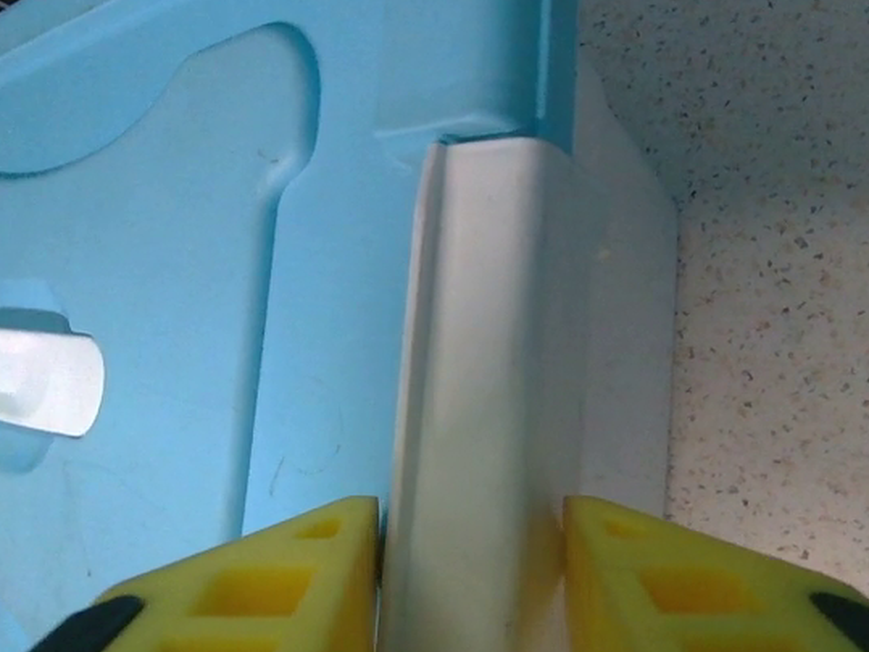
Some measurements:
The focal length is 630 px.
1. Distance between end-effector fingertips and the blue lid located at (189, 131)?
104 mm
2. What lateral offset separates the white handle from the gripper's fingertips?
125 mm to the left
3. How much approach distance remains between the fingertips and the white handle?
76 mm
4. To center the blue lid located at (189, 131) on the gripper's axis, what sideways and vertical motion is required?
62 mm to the left / 43 mm up
